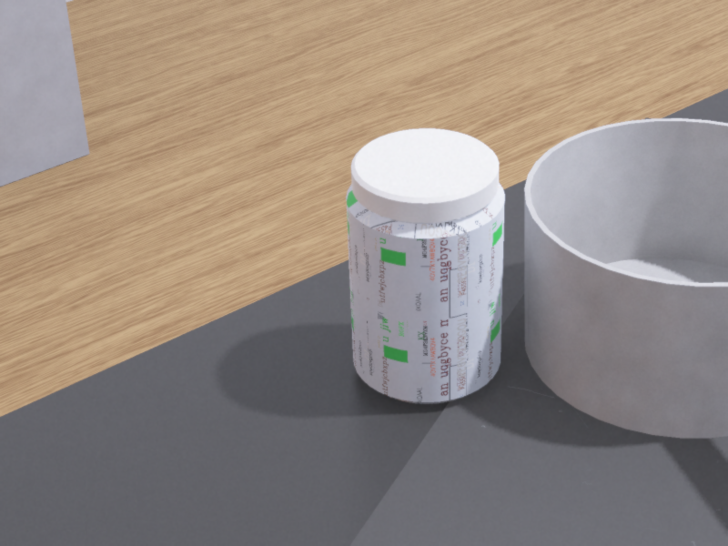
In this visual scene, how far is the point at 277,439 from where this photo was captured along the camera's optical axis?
2.466ft

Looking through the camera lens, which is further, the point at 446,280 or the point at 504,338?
the point at 504,338

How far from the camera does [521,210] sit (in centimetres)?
93.2

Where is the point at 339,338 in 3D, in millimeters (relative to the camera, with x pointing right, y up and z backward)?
(-14, -37, -823)

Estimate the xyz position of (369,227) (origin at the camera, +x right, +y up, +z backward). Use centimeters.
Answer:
(0.2, 2.3, -71.6)

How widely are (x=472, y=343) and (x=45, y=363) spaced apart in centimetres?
147.6

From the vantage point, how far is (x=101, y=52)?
9.898 ft

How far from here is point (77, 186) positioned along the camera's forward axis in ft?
8.387

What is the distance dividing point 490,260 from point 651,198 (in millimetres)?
162

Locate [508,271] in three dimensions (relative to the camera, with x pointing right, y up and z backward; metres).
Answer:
(0.087, 0.001, -0.874)

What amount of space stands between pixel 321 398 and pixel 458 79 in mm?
2136

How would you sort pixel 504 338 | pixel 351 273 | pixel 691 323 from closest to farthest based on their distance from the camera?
pixel 691 323 → pixel 351 273 → pixel 504 338

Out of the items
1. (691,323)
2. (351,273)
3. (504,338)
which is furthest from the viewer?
(504,338)

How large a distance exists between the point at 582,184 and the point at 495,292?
117 mm

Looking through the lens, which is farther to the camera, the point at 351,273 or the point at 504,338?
the point at 504,338

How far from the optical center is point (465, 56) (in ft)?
9.654

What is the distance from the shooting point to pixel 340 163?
2.594 m

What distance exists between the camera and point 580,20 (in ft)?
10.080

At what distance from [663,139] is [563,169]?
0.064 m

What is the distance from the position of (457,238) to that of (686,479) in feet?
0.536

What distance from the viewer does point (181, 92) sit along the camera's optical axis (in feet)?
9.351

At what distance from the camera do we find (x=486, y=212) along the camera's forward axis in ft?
2.355

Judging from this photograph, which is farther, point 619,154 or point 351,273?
point 619,154
